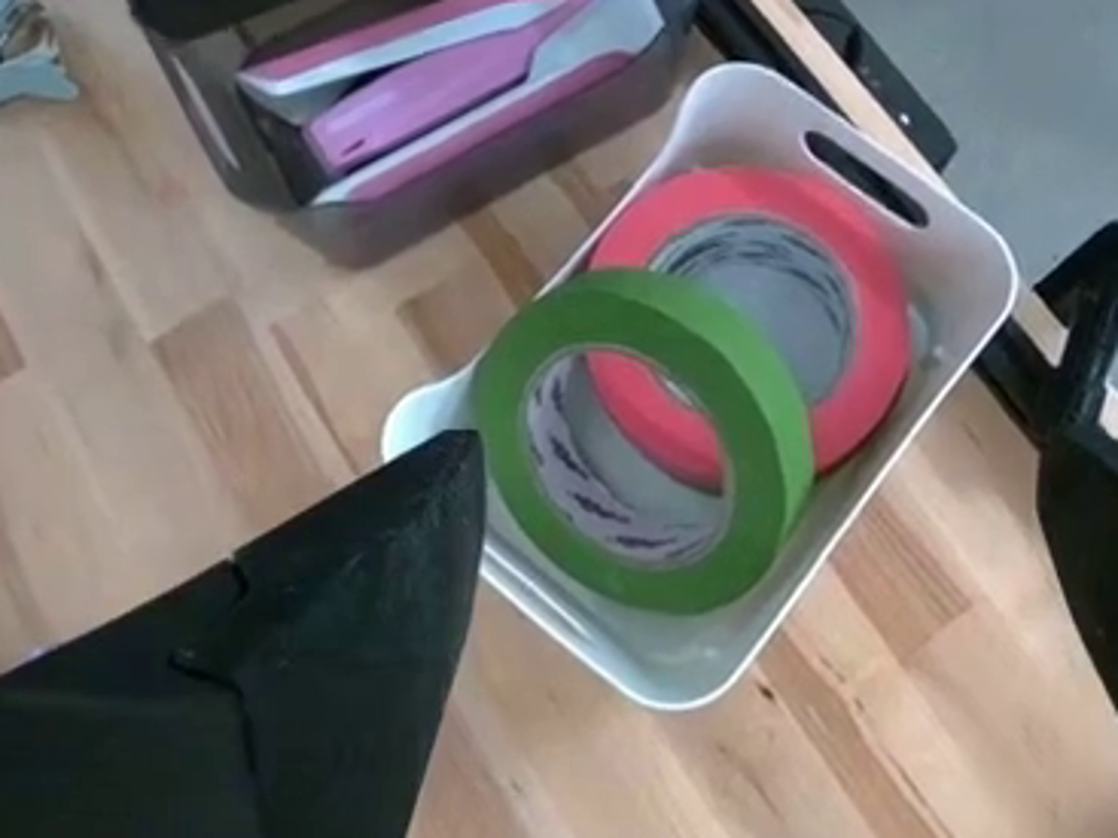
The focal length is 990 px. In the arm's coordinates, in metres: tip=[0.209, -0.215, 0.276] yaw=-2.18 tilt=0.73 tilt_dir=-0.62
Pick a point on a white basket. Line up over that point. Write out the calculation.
White basket: at (671, 659)
Spot straight below the gripper: (707, 613)
Error right in the picture ≈ -0.013 m
Error up in the picture ≈ -0.015 m
Picture right, in the arm's axes = (cos(yaw), sin(yaw)) = (cos(-2.18), sin(-2.18)) = (-0.572, -0.820)
Picture up, in the arm's axes = (-sin(yaw), cos(yaw)) = (0.820, -0.572)
Move = error right × picture right + error up × picture up = -0.013 × (-0.572, -0.820) + (-0.015) × (0.820, -0.572) = (-0.005, 0.019) m
Goal = tip + move = (0.209, -0.215) + (-0.005, 0.019) = (0.204, -0.196) m
Length of the move = √((-0.005)² + 0.019²) = 0.01965 m
Lined up already (within 0.02 m)? 0.01965 < 0.02, so yes
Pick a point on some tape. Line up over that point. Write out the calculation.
Tape: at (671, 559)
Spot straight below the gripper: (707, 613)
Error right in the picture ≈ -0.013 m
Error up in the picture ≈ 0.018 m
Picture right, in the arm's axes = (cos(yaw), sin(yaw)) = (cos(-2.18), sin(-2.18)) = (-0.572, -0.820)
Picture up, in the arm's axes = (-sin(yaw), cos(yaw)) = (0.820, -0.572)
Move = error right × picture right + error up × picture up = -0.013 × (-0.572, -0.820) + 0.018 × (0.820, -0.572) = (0.022, 0.000) m
Goal = tip + move = (0.209, -0.215) + (0.022, 0.000) = (0.231, -0.215) m
Length of the move = √(0.022² + 0.000²) = 0.022 m
Lined up already (within 0.02 m)? 0.022 ≥ 0.02, so no
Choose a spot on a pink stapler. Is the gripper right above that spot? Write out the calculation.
Pink stapler: at (501, 50)
Spot straight below the gripper: (707, 613)
Error right in the picture ≈ -0.086 m
Error up in the picture ≈ 0.226 m
Picture right, in the arm's axes = (cos(yaw), sin(yaw)) = (cos(-2.18), sin(-2.18)) = (-0.572, -0.820)
Picture up, in the arm's axes = (-sin(yaw), cos(yaw)) = (0.820, -0.572)
Move = error right × picture right + error up × picture up = -0.086 × (-0.572, -0.820) + 0.226 × (0.820, -0.572) = (0.235, -0.059) m
Goal = tip + move = (0.209, -0.215) + (0.235, -0.059) = (0.444, -0.274) m
Length of the move = √(0.235² + (-0.059)²) = 0.242 m
Lined up (within 0.02 m)? 0.242 ≥ 0.02, so no
